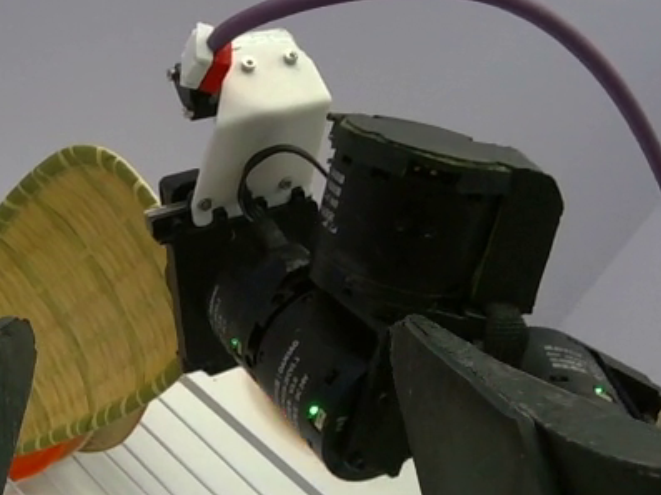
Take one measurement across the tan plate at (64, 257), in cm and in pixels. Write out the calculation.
True size: about 16.8 cm
Opposite edges: (9, 195), (139, 414)
Size in the image = sqrt((139 - 9)^2 + (414 - 195)^2) = 255 px
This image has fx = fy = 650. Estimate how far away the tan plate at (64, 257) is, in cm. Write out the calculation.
Depth = focal length * true size / size in the image = 650 * 16.8 / 255 = 42.8 cm
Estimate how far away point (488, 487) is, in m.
0.097
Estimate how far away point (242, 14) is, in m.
0.251
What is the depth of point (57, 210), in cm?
42.6
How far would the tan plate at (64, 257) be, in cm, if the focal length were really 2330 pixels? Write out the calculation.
Depth = focal length * true size / size in the image = 2330 * 16.8 / 255 = 153.5 cm
